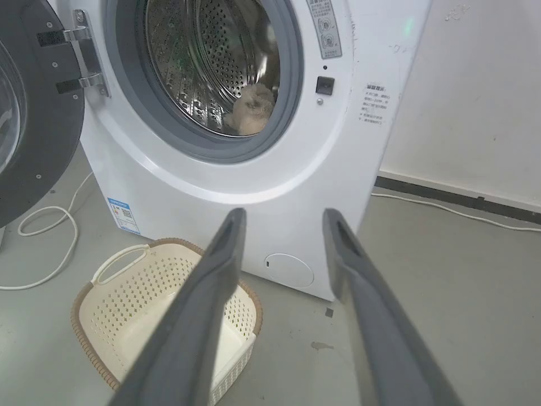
### From this vantage point, how far off is the spot at x=214, y=111? Use centimetres.
79.0 cm

### whats closer to the camera the spot at x=433, y=155 or the machine at pixel x=279, y=186
The machine at pixel x=279, y=186

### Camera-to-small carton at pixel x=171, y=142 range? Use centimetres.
I'd need a view that shows the small carton, and this one doesn't.

